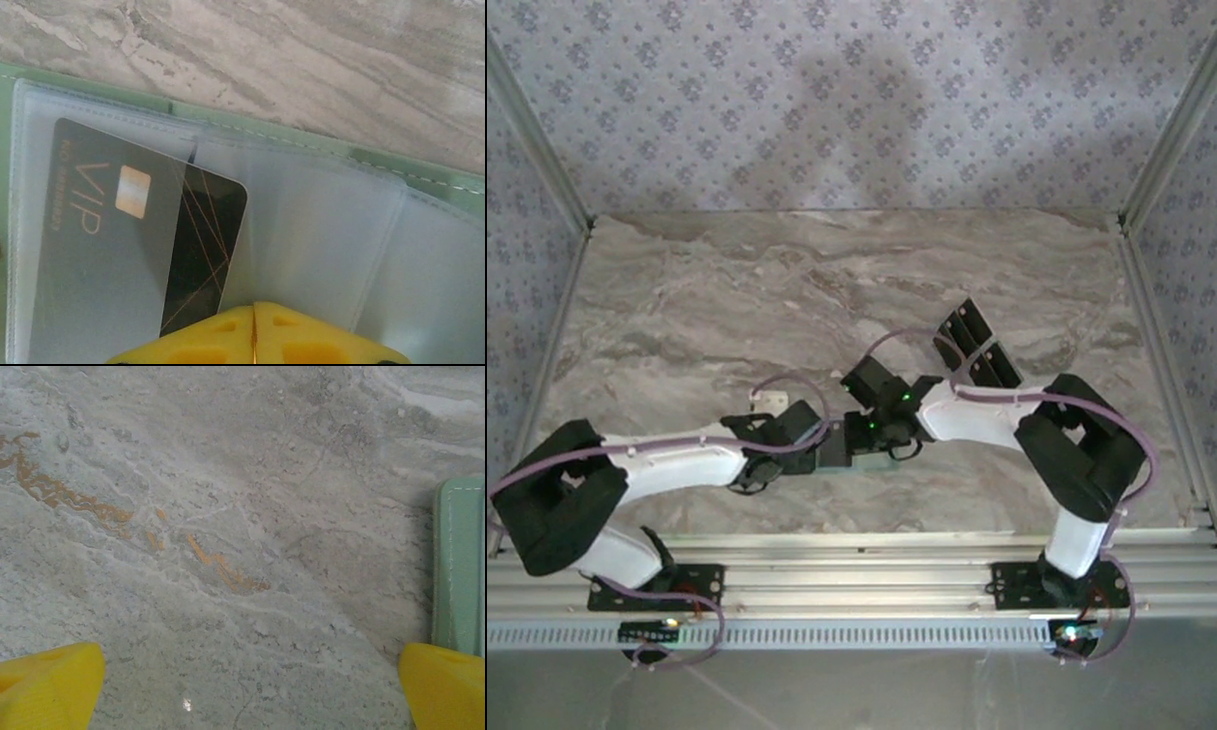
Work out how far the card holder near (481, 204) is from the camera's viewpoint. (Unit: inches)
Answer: 3.0
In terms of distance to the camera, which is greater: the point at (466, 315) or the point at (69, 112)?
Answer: point at (69, 112)
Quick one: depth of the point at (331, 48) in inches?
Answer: 3.2
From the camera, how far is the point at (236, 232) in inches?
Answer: 3.7
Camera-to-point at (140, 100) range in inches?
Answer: 3.9
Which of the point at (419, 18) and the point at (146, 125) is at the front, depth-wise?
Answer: point at (419, 18)
